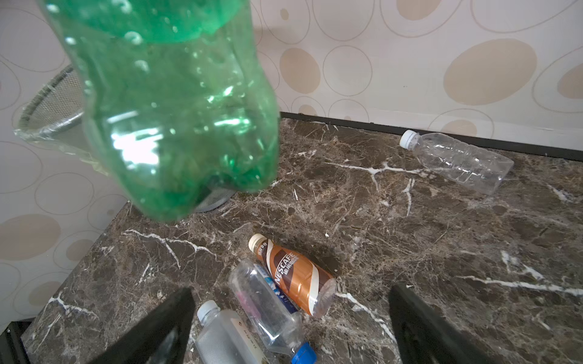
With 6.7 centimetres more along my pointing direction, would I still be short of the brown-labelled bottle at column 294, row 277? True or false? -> true
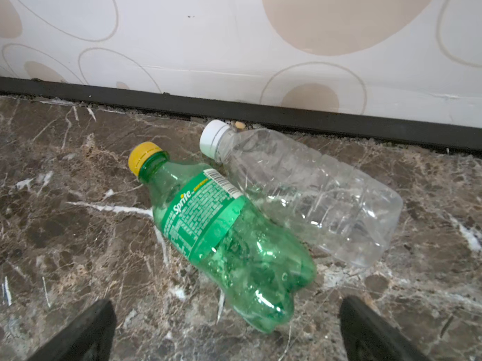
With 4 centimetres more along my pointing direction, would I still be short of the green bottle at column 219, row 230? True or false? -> true
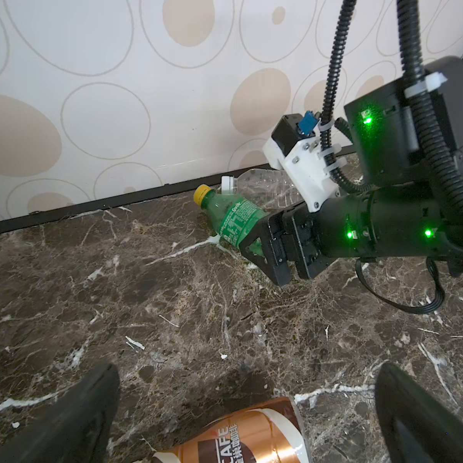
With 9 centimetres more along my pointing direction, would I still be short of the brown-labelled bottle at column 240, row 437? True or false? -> false
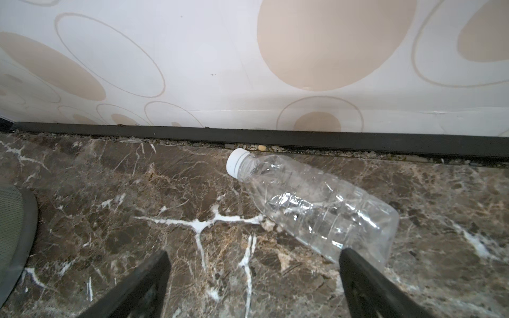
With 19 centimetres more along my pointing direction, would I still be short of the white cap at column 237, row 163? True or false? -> false
